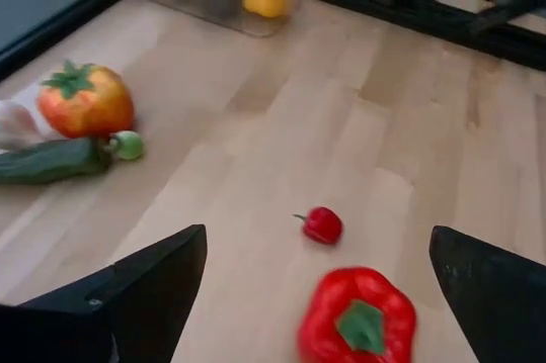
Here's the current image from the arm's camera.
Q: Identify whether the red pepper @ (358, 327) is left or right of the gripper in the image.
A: Right.
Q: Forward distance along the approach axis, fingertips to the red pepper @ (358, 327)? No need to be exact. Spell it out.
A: Six centimetres.
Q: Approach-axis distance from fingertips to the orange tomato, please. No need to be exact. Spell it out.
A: Twenty-one centimetres.
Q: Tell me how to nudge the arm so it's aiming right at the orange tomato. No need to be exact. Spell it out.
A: Twenty centimetres left / two centimetres up.
